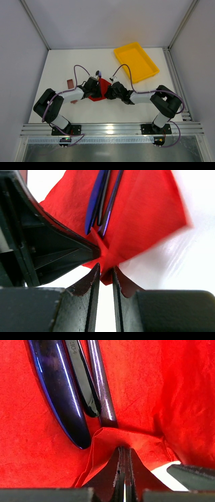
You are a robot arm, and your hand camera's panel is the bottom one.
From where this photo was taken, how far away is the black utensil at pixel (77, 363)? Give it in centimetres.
11.9
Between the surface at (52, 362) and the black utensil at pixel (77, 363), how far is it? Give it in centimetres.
1.3
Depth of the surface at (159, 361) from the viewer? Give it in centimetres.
13.7
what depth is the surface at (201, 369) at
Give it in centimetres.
12.7
